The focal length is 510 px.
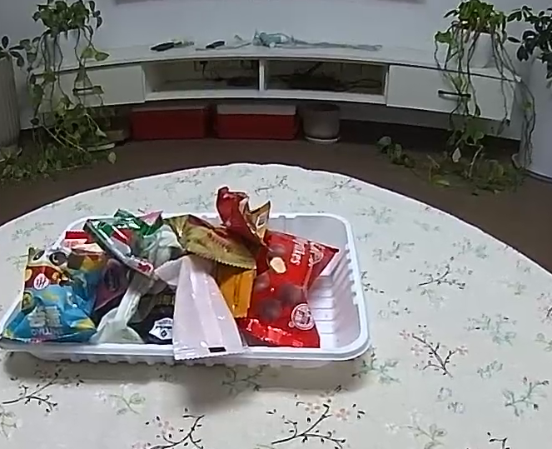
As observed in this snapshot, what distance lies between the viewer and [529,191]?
190.2 centimetres

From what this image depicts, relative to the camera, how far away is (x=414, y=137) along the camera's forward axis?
225.5cm

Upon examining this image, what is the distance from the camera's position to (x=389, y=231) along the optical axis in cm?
53.6

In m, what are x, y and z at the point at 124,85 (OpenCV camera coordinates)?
(-0.632, -0.613, 2.060)

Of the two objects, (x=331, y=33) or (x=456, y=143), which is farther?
(x=331, y=33)

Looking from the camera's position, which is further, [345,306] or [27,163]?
[27,163]

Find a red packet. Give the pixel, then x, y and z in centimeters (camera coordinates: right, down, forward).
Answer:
[294, 289], at (1.3, 4.6, 36.0)

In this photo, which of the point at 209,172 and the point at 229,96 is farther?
the point at 229,96

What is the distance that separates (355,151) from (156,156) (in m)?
0.835

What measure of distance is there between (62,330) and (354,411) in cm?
20.6

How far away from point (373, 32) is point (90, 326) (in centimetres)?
216.8

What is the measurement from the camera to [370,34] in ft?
7.214

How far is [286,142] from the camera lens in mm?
2232

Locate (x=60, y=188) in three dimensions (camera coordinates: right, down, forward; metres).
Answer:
(-0.836, -0.173, 1.884)

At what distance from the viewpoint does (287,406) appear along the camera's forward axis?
0.320 meters

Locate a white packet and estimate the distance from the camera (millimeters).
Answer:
[199, 311], 327 millimeters

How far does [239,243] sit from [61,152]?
1969mm

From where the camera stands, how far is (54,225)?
21.81 inches

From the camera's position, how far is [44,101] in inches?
79.24
